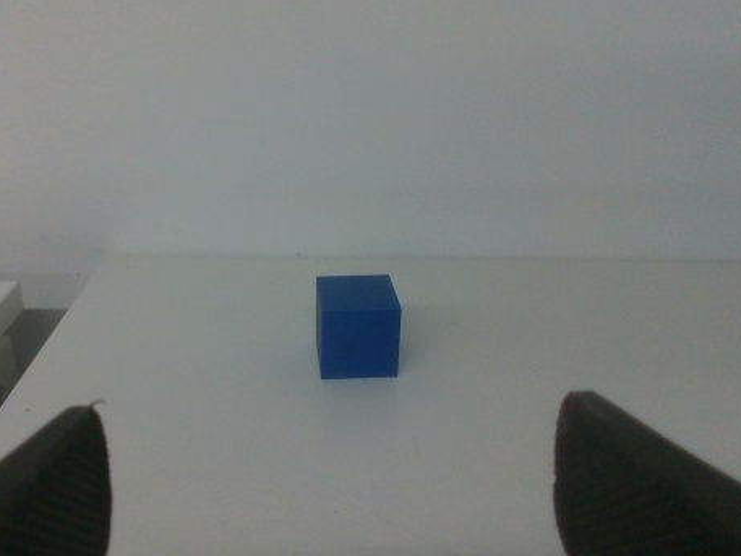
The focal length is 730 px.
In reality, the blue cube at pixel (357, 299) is 50 mm wide.
